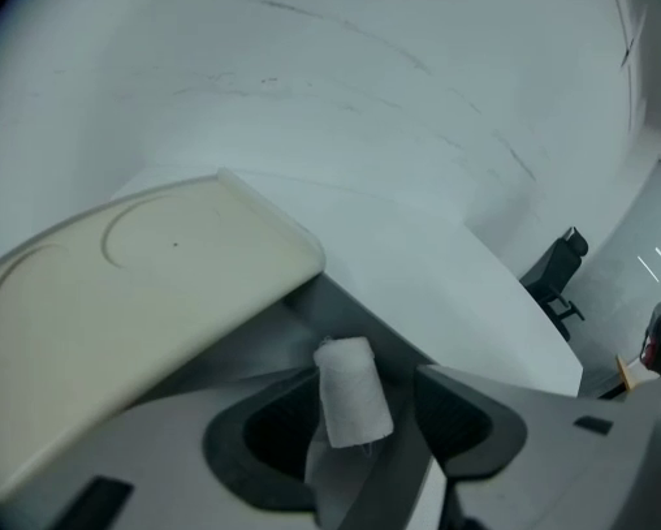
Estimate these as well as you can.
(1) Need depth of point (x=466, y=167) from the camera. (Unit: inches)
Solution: 17.1
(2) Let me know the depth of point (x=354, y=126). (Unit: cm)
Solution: 33.7
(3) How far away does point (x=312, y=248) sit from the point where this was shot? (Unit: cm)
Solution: 13.5
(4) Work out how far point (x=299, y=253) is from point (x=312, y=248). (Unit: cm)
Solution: 1.1
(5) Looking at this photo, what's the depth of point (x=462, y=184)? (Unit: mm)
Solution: 476
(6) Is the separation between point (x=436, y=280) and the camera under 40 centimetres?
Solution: Yes.
